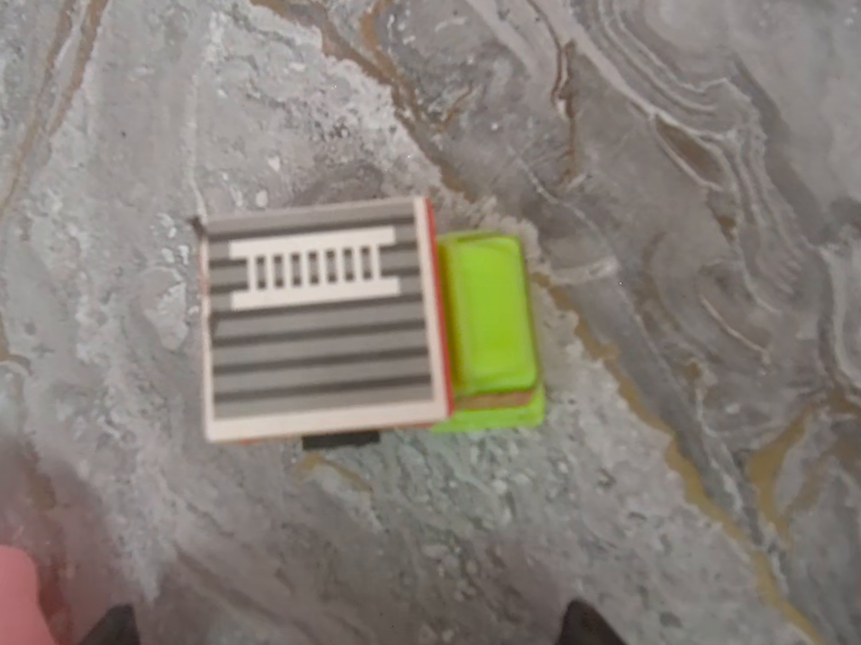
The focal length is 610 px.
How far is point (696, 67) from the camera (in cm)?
11.6
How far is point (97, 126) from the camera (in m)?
0.118
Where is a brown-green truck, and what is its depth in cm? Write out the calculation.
Pixel: (322, 317)
Edge pixels: (203, 329), (529, 308)
Size in the image = √((529 - 203)² + (329 - 308)²) = 327 px
Real size ≈ 4.3 cm
Distance = focal length × real size / size in the image = 610 × 4.3 / 327 = 8.0 cm
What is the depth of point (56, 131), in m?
0.119
